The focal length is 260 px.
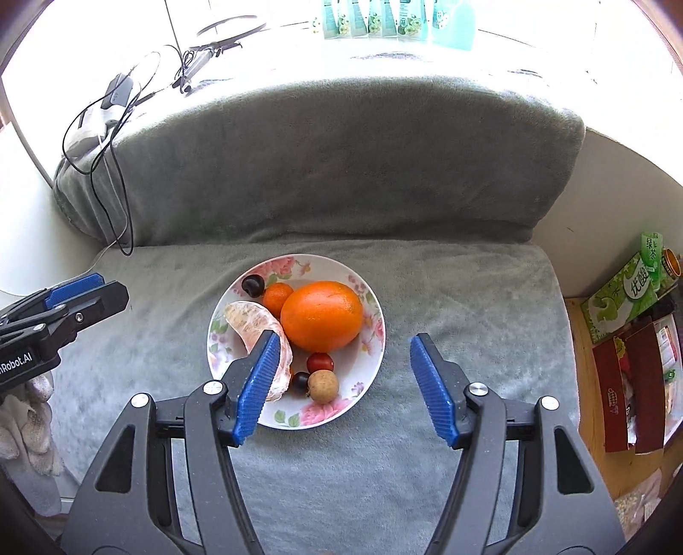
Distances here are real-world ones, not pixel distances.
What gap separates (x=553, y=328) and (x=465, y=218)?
17.5 cm

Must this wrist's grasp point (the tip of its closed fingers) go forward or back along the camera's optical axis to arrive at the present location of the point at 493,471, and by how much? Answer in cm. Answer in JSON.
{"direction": "back", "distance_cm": 8.9}

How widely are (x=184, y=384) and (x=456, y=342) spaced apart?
1.003 ft

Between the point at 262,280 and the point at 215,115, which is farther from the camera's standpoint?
the point at 262,280

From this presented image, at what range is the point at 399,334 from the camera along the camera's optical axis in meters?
0.258

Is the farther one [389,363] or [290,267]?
[290,267]

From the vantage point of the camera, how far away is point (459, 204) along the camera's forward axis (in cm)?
27.9

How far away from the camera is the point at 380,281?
0.291m

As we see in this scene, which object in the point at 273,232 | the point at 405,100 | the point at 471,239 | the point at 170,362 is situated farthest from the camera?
the point at 273,232

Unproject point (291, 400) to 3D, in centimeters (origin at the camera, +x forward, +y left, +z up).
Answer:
(22.0, 4.7, -12.1)

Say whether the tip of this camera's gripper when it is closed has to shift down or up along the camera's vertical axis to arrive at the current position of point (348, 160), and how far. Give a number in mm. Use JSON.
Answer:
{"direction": "up", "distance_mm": 147}

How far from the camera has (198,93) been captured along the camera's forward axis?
220 millimetres

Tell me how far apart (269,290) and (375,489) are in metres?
0.221

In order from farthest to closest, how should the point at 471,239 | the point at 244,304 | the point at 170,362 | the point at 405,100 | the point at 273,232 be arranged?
the point at 273,232 > the point at 471,239 > the point at 170,362 > the point at 244,304 > the point at 405,100

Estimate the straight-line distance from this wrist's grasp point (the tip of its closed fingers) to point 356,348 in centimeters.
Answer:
11.7

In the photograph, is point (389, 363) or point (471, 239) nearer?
point (389, 363)

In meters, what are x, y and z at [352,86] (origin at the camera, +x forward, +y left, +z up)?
(0.186, -0.009, 0.156)

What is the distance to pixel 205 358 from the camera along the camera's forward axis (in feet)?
0.853

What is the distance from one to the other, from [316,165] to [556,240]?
39.4 centimetres

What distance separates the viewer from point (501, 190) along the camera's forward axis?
0.820ft

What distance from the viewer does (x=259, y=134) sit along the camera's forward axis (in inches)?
8.89

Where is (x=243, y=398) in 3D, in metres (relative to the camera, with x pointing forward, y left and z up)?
(0.072, 0.031, -0.040)

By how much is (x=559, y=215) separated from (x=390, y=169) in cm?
27.7

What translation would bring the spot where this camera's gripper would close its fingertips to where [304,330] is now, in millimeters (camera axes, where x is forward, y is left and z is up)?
(84, 33, -13)

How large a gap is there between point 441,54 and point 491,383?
37.7 centimetres

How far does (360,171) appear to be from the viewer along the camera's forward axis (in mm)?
262

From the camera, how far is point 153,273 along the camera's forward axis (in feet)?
1.088
